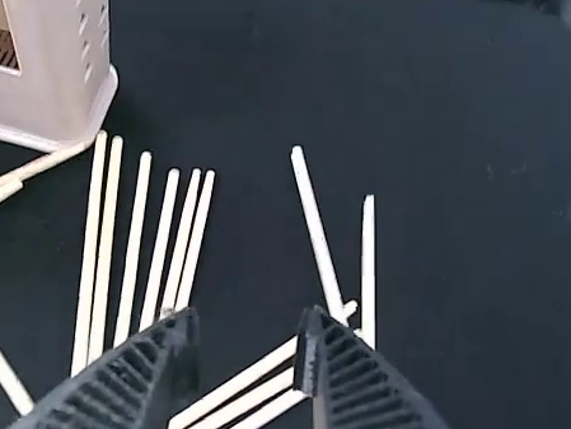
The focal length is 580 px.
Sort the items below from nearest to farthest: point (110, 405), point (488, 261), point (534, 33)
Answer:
point (110, 405) < point (488, 261) < point (534, 33)

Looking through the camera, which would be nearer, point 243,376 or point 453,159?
point 243,376

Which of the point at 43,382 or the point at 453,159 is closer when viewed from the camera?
the point at 43,382

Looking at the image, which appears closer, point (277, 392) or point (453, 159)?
point (277, 392)

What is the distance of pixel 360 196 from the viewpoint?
1.056 ft

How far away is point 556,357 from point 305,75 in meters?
0.204

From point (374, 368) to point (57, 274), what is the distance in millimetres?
204

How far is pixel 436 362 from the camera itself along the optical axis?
287mm

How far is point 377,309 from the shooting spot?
11.56 inches

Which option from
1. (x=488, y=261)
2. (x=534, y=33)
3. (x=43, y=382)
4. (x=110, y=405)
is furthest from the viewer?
(x=534, y=33)

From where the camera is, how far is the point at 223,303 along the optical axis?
11.02 inches

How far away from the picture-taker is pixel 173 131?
319 mm

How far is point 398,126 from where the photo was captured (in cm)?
34.8

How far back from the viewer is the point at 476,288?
31.0 centimetres

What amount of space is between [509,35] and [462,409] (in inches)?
9.83

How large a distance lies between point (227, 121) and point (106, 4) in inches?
3.46

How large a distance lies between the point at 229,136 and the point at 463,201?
0.135m

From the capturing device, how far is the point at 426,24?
389mm

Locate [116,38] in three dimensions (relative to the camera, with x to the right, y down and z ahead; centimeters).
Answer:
(-10.1, -10.5, 34.0)

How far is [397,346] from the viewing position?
0.940 ft

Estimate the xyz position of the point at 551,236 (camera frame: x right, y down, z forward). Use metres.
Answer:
(0.146, 0.012, 0.334)

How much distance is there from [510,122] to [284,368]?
20.9 centimetres

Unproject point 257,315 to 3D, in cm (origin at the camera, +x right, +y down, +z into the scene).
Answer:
(-1.4, 4.9, 28.1)
